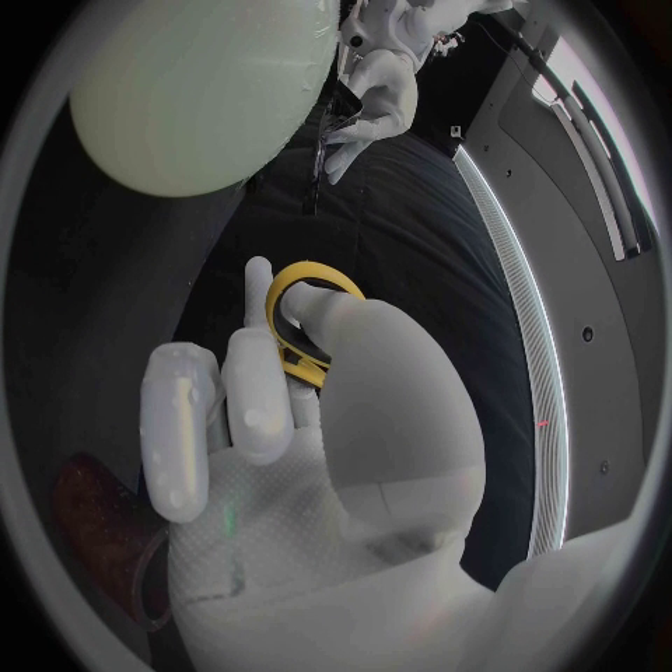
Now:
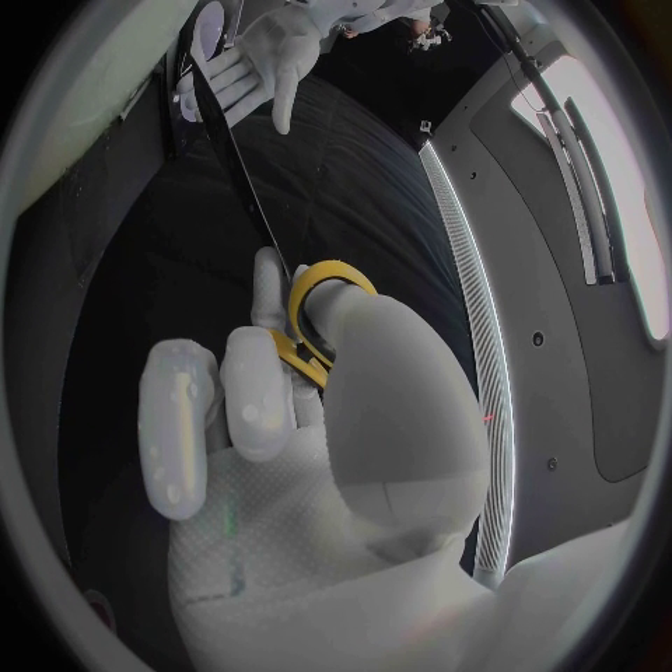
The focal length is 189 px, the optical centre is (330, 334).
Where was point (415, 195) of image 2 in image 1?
[454, 203]
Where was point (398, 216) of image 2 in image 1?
[440, 226]
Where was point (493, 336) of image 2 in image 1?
[544, 337]
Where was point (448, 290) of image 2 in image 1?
[496, 294]
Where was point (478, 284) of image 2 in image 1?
[525, 285]
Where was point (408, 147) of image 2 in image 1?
[442, 156]
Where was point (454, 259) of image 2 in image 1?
[499, 261]
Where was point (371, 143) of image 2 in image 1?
[407, 158]
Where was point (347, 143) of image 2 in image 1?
[385, 162]
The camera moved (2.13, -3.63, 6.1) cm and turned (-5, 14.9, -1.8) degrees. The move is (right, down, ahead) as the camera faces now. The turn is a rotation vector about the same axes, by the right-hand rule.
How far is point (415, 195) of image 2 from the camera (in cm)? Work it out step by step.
Match in image 1: (454, 203)
Lens distortion: too large to triangulate
Depth by eye ≈ 131.7 cm
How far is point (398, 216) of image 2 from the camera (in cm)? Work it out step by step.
Match in image 1: (440, 226)
Lens distortion: too large to triangulate
Depth by eye ≈ 105.0 cm
